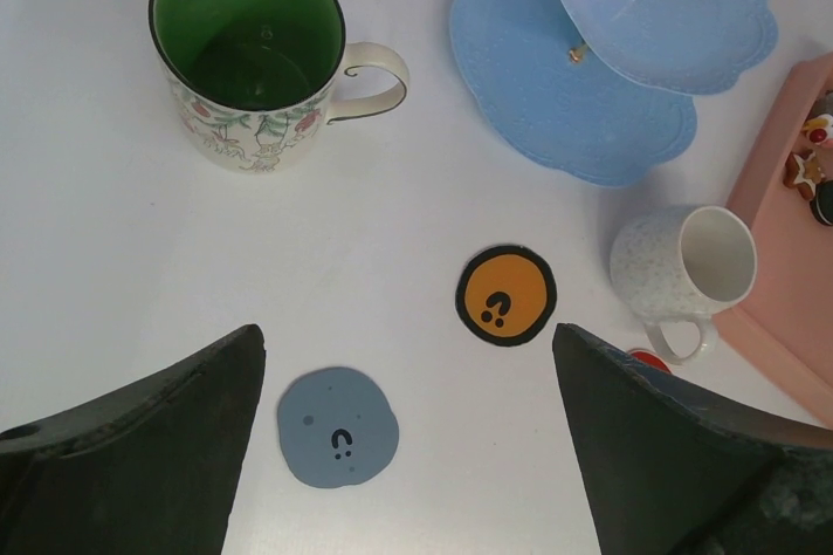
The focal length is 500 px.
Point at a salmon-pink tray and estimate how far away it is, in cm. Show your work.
Location: (816, 327)
Opposite edges: (811, 61), (811, 412)
Size in pixels = 412 - 61 = 351 px
Actual size ≈ 36.4 cm
Depth = focal length · actual size / size in pixels = 500 · 36.4 / 351 = 51.9 cm
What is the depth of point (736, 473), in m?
0.065
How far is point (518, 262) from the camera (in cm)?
42.1
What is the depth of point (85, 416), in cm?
8.3
